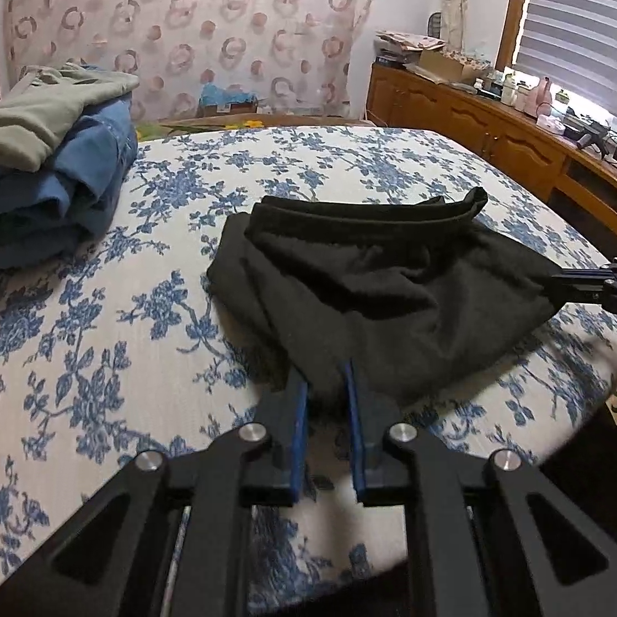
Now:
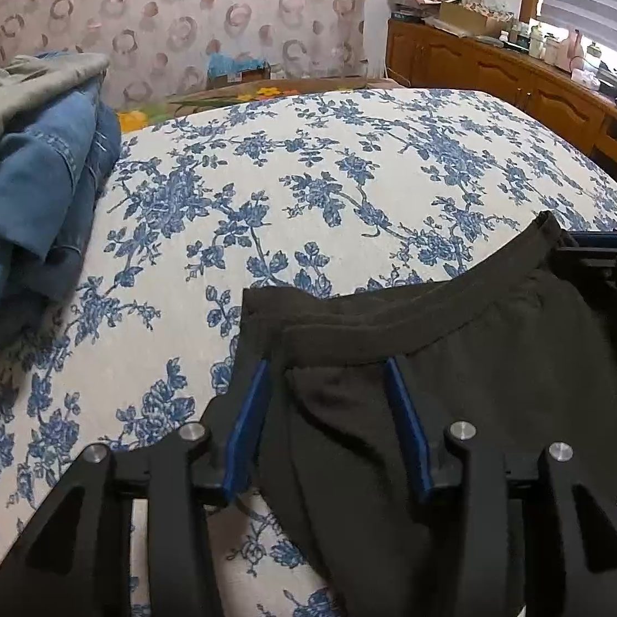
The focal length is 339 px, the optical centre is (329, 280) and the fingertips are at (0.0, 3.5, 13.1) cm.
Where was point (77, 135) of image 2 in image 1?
[122, 130]
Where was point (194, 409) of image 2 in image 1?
[186, 295]
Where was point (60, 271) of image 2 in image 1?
[101, 215]
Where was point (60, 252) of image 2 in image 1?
[104, 203]
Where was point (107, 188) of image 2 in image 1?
[128, 176]
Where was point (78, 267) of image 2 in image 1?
[110, 219]
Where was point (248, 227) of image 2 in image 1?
[233, 206]
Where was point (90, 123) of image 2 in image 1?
[128, 125]
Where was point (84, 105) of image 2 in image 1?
[124, 110]
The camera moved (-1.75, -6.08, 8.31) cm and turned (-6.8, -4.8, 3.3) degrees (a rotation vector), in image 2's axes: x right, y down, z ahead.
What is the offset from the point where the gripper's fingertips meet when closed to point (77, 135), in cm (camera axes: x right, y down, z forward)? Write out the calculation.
In image 1: (122, 130)
Lens distortion: too large to triangulate
Depth ≈ 14.4 cm
Right of the camera ≈ -14.8 cm
Down from the camera ≈ -8.5 cm
From the fingertips = (right, down, depth) - fingertips = (-14.8, -8.5, 14.4) - (0.0, 3.5, 13.1) = (-14.8, -12.0, 1.3) cm
Is that point where the fingertips would close? no
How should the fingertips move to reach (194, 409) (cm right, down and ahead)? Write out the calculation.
In image 1: (186, 295)
Lens distortion: too large to triangulate
Depth ≈ 12.0 cm
Right of the camera ≈ -5.4 cm
Down from the camera ≈ 5.2 cm
From the fingertips = (right, down, depth) - fingertips = (-5.4, 5.2, 12.0) - (0.0, 3.5, 13.1) = (-5.4, 1.7, -1.1) cm
Is that point where the fingertips would close? no
